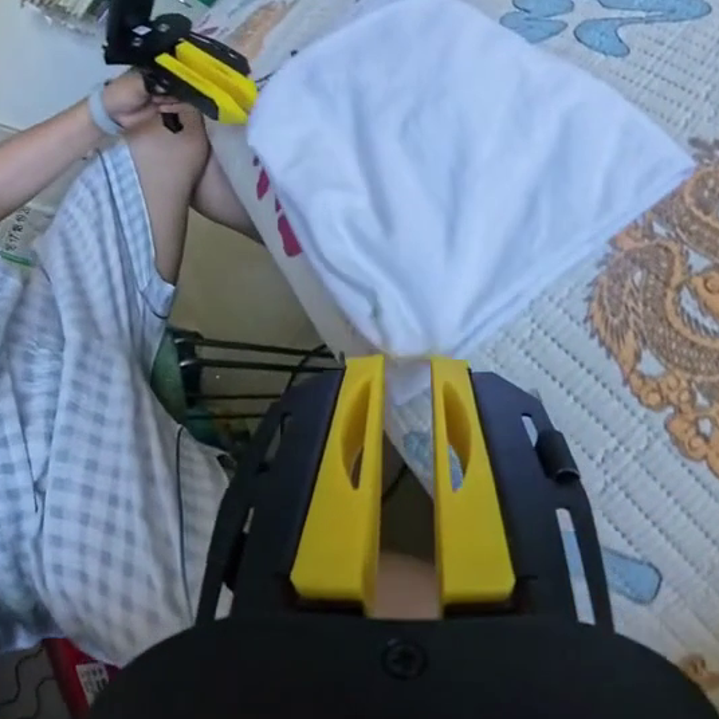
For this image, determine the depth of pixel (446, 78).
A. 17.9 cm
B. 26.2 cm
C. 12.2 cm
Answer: A
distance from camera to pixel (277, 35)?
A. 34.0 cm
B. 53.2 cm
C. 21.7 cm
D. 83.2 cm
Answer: A
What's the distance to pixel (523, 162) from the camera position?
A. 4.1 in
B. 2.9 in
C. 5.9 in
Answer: C
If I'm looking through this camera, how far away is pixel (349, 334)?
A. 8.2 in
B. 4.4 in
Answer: A
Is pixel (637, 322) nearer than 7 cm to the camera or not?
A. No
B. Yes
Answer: A
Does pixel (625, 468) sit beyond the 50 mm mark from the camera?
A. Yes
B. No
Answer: A
